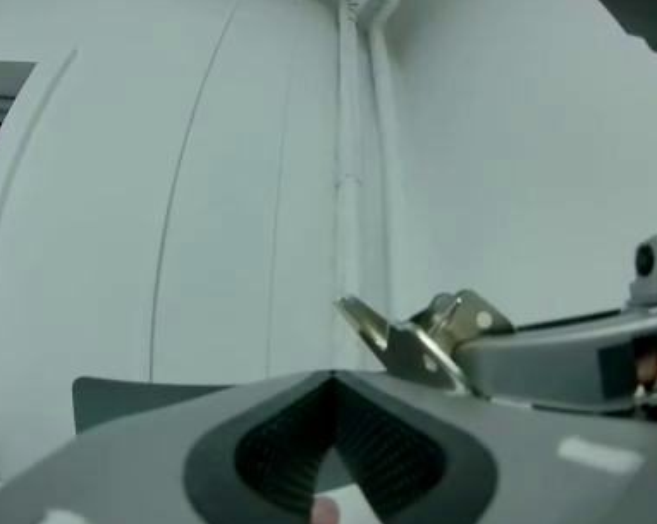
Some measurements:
<question>Give me the depth of the point at (190, 73). A rough figure will do. Tell me briefly.</question>
<answer>The point at (190, 73) has a depth from the camera of 67 cm.</answer>
<question>Give me the depth of the point at (532, 262). A rough figure will do. Tell me briefly.</question>
<answer>The point at (532, 262) has a depth from the camera of 68 cm.</answer>
<question>Give me the depth of the point at (549, 117). A rough figure will do. Tell me briefly.</question>
<answer>The point at (549, 117) has a depth from the camera of 65 cm.</answer>
